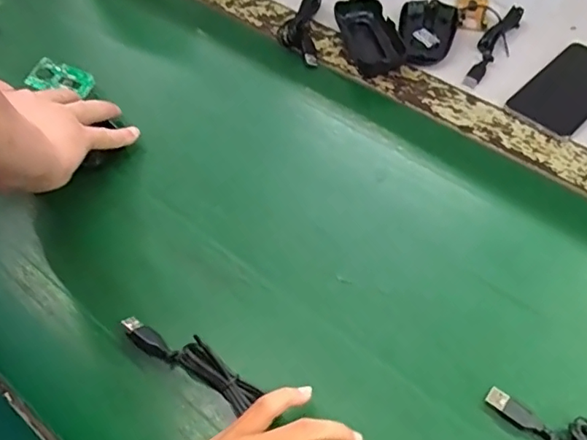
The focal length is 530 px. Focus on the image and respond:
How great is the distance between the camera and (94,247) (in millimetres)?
515

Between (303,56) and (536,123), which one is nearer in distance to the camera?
(536,123)

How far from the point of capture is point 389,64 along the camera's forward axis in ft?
1.729

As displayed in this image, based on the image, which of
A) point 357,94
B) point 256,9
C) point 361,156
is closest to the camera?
point 361,156

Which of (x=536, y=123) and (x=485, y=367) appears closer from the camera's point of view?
(x=485, y=367)

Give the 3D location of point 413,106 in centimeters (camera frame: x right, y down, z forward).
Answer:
(11.8, -11.2, 52.0)

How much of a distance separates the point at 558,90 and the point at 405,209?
0.713 feet

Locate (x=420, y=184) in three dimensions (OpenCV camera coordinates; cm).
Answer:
(11.2, -3.1, 46.4)

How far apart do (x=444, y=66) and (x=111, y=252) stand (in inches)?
15.00

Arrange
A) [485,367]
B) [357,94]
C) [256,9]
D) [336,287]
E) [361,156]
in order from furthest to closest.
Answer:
[256,9] > [357,94] > [361,156] > [336,287] > [485,367]

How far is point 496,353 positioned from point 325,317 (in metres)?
0.128

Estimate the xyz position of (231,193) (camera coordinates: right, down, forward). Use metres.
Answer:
(-0.059, -0.025, 0.520)

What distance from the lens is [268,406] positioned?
32.6 cm

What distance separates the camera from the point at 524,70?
534mm

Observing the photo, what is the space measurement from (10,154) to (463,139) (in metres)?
0.366

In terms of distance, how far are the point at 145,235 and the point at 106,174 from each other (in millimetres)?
67

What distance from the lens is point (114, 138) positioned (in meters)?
0.483

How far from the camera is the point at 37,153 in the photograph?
0.362 m

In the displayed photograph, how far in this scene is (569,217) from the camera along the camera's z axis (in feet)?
1.442

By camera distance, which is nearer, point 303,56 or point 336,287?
point 336,287

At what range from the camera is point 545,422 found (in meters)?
0.339

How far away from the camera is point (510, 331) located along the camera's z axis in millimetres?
377

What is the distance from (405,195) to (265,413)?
0.724ft
